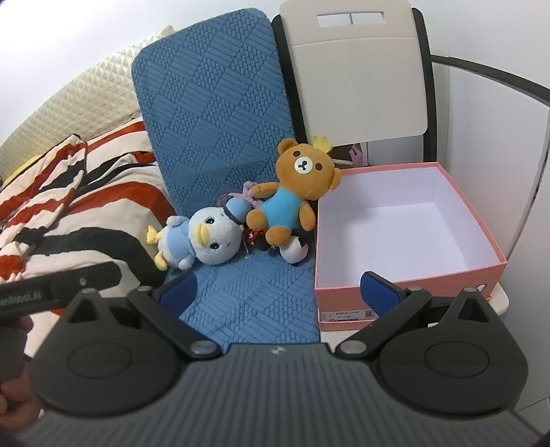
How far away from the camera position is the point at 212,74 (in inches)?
17.40

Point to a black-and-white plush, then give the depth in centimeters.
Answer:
(294, 252), 46.8 centimeters

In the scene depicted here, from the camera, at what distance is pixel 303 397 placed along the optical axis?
0.133 feet

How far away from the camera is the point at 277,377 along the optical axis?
0.047 m

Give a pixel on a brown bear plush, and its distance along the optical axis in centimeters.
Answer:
(292, 193), 44.8 centimeters

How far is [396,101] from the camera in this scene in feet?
1.437

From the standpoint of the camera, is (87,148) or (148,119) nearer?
(148,119)

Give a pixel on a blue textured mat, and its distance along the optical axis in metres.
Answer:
(212, 109), 0.483 metres

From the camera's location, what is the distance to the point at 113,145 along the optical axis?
0.770 m

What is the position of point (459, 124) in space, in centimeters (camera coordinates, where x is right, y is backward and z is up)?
(44.2, -48.4, 22.0)

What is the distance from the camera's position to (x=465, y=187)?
0.513 metres

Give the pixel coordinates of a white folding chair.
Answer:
(354,75)

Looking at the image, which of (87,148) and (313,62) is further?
(87,148)

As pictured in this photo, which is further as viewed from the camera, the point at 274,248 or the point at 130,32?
the point at 130,32

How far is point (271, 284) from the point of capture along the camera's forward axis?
0.475 metres

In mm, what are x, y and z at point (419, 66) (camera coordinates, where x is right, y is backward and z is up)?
(280, -392, 297)

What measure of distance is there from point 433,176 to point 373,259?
0.231m

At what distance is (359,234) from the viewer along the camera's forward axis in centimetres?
52.0

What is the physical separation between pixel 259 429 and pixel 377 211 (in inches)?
22.51

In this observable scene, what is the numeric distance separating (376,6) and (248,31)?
0.844 ft

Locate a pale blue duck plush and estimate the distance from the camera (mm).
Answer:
(202, 241), 491 mm

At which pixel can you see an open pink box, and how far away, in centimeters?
(405,227), 50.0 centimeters

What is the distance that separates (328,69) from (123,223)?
1.862ft
